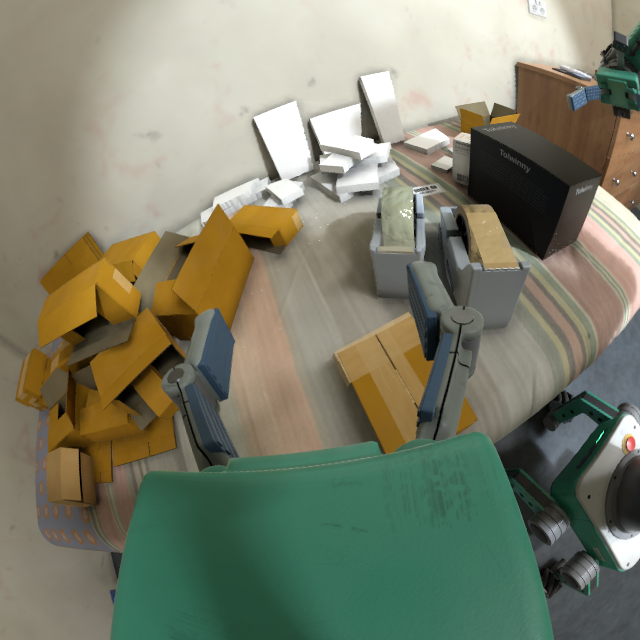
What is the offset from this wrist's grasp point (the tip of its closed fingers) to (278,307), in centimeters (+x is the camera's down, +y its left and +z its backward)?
(-2.0, 7.3, -37.9)

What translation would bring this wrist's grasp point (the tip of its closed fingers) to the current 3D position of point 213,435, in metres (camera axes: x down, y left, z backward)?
(0.037, 0.028, 0.055)

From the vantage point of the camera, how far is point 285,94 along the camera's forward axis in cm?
60.2

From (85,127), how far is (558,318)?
3.792ft

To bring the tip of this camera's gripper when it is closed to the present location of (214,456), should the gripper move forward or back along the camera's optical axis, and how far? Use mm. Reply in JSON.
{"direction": "back", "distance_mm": 58}

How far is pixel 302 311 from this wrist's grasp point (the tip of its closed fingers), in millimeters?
360

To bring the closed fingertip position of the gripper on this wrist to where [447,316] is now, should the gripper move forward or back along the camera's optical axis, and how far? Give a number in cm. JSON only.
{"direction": "back", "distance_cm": 4.2}

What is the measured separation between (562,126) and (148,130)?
1442mm

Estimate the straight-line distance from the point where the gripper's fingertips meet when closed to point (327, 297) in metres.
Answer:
0.362

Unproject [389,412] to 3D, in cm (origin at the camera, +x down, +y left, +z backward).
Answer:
(10.5, -7.9, -29.9)

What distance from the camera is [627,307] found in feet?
1.005

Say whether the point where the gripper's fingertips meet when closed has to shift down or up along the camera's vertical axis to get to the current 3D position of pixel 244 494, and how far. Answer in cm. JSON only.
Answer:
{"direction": "down", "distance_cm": 3.3}

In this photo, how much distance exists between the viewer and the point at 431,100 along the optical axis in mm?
711

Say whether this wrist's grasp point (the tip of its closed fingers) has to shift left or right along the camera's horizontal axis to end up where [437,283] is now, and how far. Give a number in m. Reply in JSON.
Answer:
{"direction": "right", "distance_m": 0.049}

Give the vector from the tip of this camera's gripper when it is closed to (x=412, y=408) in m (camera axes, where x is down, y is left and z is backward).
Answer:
(0.103, -0.107, -0.166)

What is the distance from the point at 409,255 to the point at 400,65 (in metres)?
0.761

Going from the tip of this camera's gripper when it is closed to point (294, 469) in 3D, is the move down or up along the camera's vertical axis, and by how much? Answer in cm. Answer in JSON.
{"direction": "down", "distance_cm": 2.9}

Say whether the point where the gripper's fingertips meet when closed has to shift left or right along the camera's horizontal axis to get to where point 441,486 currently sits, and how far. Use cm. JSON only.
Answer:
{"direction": "right", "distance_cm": 2.1}

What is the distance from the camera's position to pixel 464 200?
0.532 m

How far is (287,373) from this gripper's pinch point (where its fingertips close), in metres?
0.318
